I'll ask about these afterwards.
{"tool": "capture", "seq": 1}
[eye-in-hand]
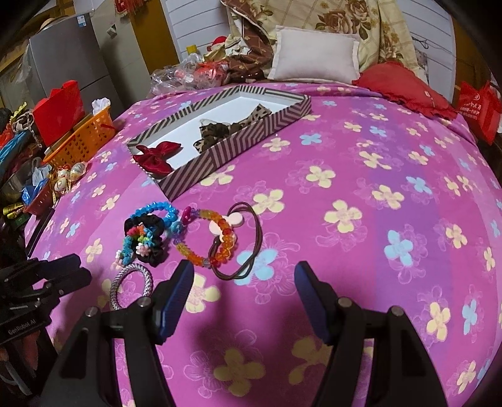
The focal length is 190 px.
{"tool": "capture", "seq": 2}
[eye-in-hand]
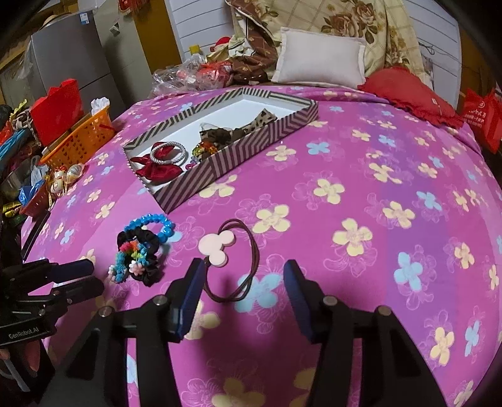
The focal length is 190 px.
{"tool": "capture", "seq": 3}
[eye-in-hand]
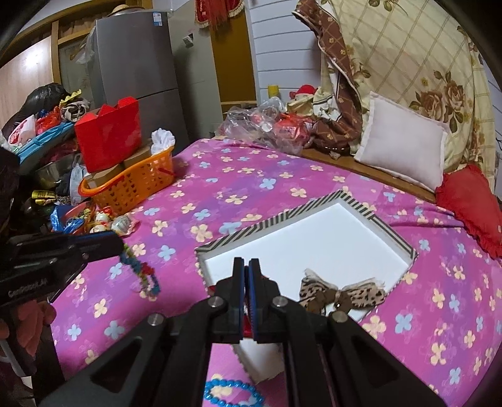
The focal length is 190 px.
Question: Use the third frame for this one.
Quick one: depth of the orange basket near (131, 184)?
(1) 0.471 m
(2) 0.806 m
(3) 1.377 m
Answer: 1

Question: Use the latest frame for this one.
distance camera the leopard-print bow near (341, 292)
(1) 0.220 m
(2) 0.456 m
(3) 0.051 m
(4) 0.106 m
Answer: 1

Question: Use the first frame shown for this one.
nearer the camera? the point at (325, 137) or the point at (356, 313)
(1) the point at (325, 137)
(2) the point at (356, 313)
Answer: 2

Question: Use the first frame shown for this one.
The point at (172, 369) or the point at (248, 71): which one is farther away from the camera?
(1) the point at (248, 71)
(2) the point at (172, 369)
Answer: 1

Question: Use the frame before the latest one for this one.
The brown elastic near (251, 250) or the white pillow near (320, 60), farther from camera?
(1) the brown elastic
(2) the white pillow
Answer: 2

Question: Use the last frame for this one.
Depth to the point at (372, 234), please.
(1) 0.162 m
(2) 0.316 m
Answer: 2

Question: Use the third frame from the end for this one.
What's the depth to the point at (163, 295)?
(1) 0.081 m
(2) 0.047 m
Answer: 1

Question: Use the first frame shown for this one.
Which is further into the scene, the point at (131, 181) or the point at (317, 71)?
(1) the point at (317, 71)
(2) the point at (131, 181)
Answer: 1

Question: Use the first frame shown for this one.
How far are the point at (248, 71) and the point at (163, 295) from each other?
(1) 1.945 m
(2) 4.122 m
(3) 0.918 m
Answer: 3

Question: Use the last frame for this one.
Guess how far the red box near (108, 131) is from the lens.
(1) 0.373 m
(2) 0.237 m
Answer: 1

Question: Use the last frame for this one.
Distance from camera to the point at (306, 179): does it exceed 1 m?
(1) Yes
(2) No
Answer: 2

